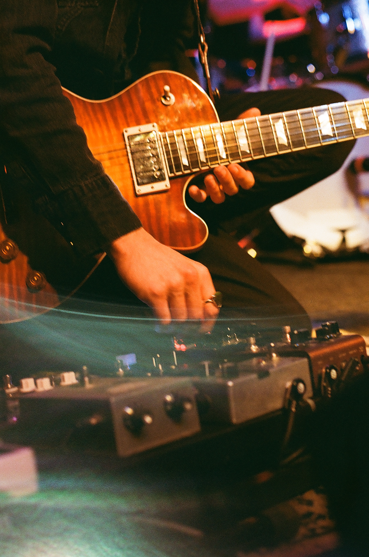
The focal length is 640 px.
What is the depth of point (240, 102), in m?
1.003
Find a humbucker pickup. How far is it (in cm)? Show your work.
Position in the image: (146, 159)
Endpoints: (139, 126), (153, 192)
Span in the image = √((153 − 139)² + (192 − 126)²) = 67 px
Real span ≈ 8.9 cm
Distance from the camera = focal length × real span / span in the image = 640 × 8.9 / 67 = 85.0 cm
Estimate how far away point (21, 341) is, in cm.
86.0
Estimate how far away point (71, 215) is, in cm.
72.4
